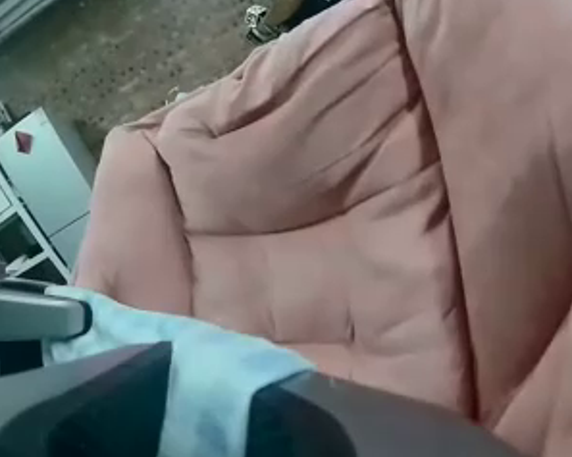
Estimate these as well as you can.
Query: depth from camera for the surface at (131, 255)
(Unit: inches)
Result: 15.1
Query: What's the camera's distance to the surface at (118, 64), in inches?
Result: 77.0
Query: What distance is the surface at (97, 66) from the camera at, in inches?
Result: 74.3
